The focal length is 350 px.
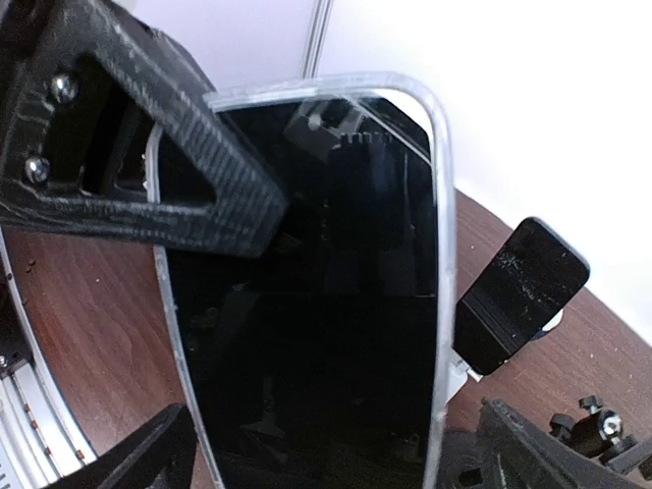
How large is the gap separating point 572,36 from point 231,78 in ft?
2.127

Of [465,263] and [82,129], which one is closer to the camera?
[82,129]

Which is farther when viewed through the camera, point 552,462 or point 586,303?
point 586,303

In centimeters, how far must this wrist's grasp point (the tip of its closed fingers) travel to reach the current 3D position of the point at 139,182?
10.0

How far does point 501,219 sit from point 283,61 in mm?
592

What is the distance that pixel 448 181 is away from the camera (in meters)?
0.074

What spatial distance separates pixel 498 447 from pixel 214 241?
9.5cm

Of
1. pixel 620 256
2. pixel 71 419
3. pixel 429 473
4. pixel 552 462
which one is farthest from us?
pixel 620 256

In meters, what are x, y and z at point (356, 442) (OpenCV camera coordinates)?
(0.007, 0.059, 0.090)

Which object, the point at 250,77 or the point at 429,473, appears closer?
the point at 429,473

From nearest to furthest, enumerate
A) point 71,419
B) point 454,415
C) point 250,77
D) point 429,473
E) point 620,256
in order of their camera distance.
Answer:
point 429,473 → point 71,419 → point 454,415 → point 620,256 → point 250,77

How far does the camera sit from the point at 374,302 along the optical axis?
8.2 centimetres

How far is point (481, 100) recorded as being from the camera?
1.881 feet

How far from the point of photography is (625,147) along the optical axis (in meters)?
0.428

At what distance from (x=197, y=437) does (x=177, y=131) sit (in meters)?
0.096

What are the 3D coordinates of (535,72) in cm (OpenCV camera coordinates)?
(35.9, -29.7, 48.4)

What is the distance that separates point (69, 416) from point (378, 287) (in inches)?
13.42

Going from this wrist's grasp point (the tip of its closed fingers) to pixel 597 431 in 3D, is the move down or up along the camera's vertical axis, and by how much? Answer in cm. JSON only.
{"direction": "down", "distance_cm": 5.9}

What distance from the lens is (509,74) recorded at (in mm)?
516

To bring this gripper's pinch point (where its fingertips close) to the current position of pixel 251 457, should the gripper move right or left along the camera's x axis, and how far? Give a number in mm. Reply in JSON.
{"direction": "left", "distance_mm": 28}

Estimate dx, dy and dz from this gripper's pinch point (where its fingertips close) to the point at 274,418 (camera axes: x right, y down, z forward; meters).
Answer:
(-0.018, -0.003, 0.000)

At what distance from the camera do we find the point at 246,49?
61.1cm

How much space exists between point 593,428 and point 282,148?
227 mm

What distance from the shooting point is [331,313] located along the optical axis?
0.084m

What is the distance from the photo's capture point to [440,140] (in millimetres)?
72

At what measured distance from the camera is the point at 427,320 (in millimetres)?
80

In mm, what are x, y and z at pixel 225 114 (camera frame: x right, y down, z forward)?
(-25, -30, 75)
